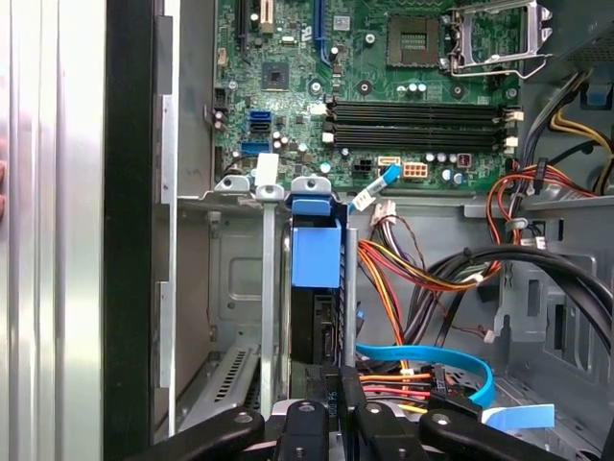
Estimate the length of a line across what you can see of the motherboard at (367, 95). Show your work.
Actual size ≈ 24.2 cm
Endpoints: (215, 93), (516, 97)
Apparent size = √((516 - 215)² + (97 - 93)²) = 301 px
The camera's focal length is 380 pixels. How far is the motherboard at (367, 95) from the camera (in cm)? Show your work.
Depth = focal length · actual size / apparent size = 380 · 24.2 / 301 = 30.6 cm
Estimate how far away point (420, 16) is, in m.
0.30
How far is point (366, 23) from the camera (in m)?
0.30
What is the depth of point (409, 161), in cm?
30.3
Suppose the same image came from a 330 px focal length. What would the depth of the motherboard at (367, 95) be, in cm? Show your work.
Depth = focal length · actual size / apparent size = 330 · 24.2 / 301 = 26.5 cm
